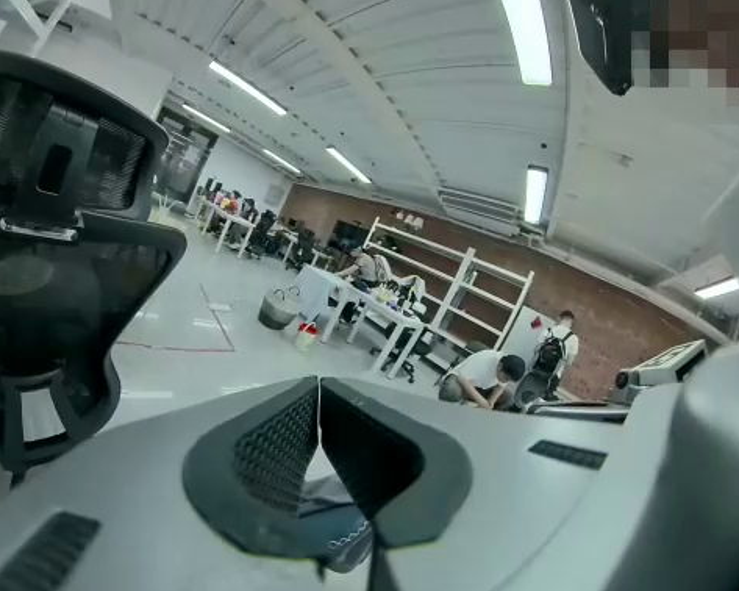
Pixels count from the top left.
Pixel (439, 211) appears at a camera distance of 4.6 m.
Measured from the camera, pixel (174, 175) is 3.4 m away.
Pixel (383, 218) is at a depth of 4.9 m.
